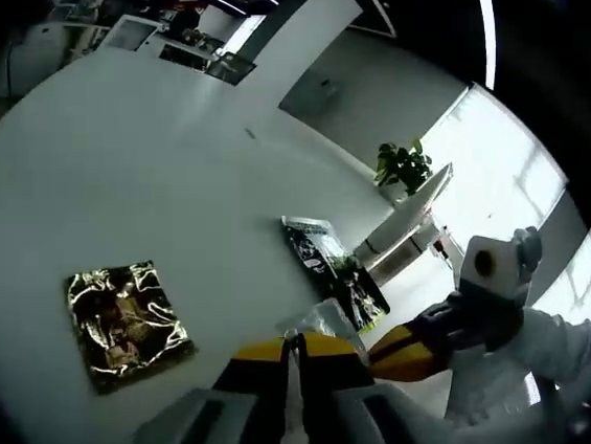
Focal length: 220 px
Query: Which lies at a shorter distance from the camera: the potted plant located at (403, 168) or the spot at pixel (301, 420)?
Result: spot at pixel (301, 420)
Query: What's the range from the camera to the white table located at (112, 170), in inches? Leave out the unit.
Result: 5.5
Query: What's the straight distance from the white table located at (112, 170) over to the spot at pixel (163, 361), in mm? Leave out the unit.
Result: 159
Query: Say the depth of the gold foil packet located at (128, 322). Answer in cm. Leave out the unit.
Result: 8.0
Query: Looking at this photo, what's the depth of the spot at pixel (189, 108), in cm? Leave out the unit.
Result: 33.4
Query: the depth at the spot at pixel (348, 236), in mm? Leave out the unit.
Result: 349
